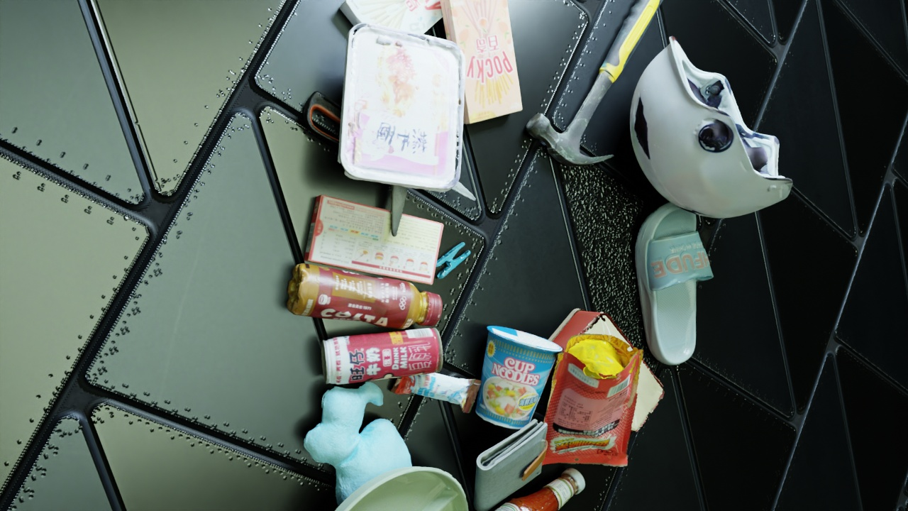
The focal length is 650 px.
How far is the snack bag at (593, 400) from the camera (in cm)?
84.0
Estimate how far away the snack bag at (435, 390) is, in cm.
79.7
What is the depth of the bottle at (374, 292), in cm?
74.6
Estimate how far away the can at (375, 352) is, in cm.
74.9
